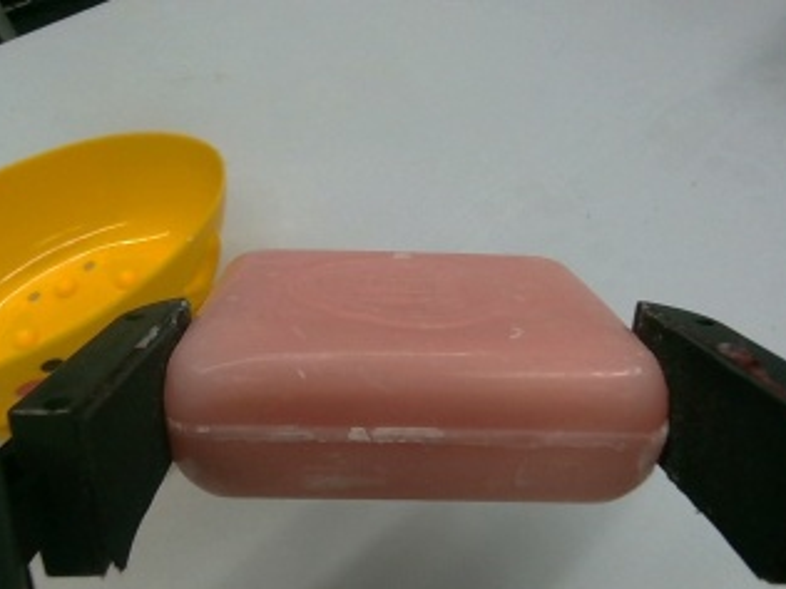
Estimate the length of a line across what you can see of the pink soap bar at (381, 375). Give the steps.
Real size ≈ 7.1 cm
Endpoints: (170, 372), (662, 379)
Size in the image = √((662 − 170)² + (379 − 372)²) = 492 px
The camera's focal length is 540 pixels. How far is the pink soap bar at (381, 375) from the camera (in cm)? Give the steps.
Distance = focal length × real size / size in the image = 540 × 7.1 / 492 = 7.8 cm
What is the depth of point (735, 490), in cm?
7.0
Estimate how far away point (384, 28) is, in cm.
31.5
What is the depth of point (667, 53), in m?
0.291
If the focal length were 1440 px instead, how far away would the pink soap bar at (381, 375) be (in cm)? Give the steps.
Distance = focal length × real size / size in the image = 1440 × 7.1 / 492 = 20.8 cm
